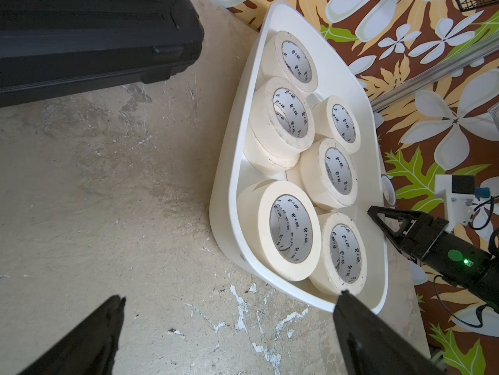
Relative to the gripper in the camera image, which side does the masking-tape roll seen at (324, 171) occupy, left or right?
(A) right
(B) left
A
If the gripper's lateral error is its position minus the masking-tape roll seen at (324, 171)'s, with rightward positive in the camera view, is that error positive or negative?
(A) positive
(B) negative
B
